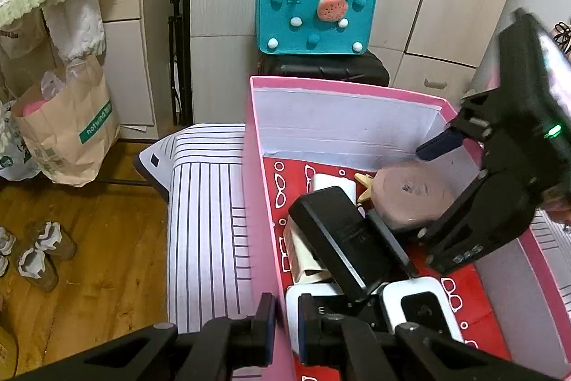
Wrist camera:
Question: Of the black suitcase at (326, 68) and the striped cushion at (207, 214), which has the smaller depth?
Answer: the striped cushion

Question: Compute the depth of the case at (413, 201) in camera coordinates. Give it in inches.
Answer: 11.6 in

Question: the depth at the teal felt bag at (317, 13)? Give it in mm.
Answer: 720 mm

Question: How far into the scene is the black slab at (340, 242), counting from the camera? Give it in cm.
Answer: 26.0 cm

